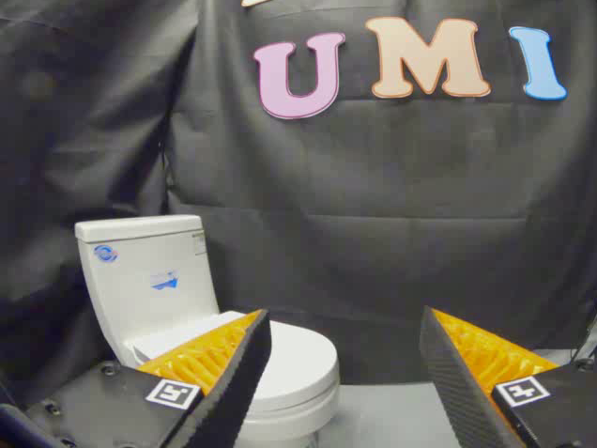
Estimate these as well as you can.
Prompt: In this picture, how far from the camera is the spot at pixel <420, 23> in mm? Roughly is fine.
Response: 698

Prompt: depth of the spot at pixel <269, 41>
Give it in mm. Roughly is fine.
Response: 860

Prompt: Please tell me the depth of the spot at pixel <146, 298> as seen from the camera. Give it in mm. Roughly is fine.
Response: 688

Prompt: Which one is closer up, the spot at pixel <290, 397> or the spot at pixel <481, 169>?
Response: spot at pixel <290, 397>

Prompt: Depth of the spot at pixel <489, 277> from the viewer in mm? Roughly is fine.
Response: 794

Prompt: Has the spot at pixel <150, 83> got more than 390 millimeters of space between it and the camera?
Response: yes

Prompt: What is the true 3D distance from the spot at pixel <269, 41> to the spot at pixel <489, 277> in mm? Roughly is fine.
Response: 1130

